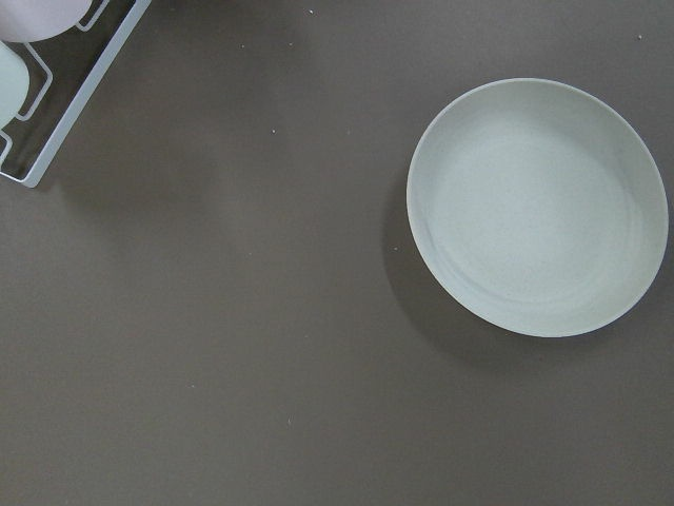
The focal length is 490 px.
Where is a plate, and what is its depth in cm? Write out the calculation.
Location: (537, 200)
Opposite edges: (442, 111), (634, 304)
Apparent span = sqrt((634 - 442)^2 + (304 - 111)^2) = 272 px
Physical span ≈ 20.3 cm
Depth = focal length * physical span / apparent span = 490 * 20.3 / 272 = 36.6 cm
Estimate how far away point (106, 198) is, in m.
0.376
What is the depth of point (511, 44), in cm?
41.7
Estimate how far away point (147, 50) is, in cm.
39.9
